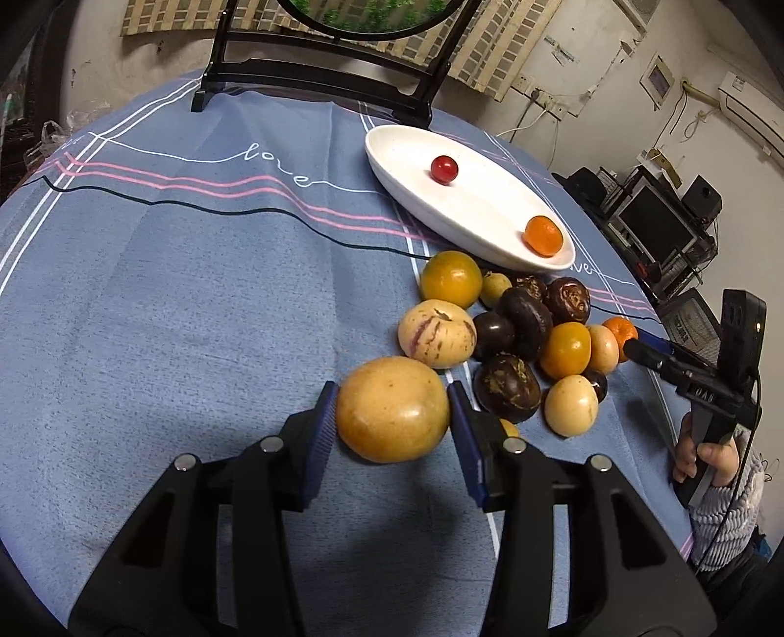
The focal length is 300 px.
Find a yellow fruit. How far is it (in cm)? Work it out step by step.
Location: (450, 275)
Opposite edges: (423, 271), (481, 285)
Apparent span = sqrt((481 - 423)^2 + (285 - 271)^2) = 60 px
True span: about 3.7 cm
Depth = focal length * true span / apparent span = 300 * 3.7 / 60 = 18.5 cm
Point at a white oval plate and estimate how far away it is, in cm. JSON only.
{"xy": [483, 211], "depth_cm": 30.9}
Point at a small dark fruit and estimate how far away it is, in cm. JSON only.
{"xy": [507, 390], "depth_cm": 14.5}
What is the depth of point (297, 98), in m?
0.362
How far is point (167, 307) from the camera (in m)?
0.116
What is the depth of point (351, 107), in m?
0.417
